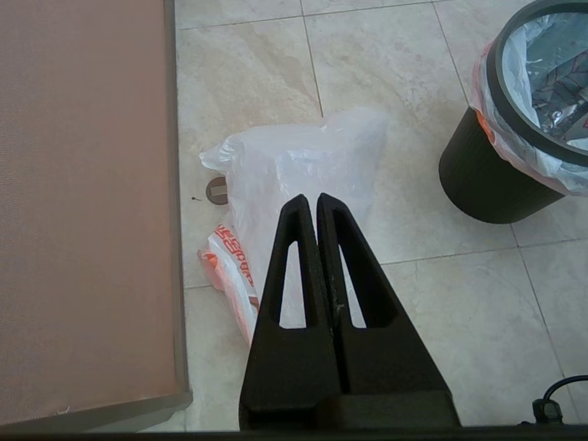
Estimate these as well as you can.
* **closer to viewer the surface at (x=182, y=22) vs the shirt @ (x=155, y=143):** not in frame
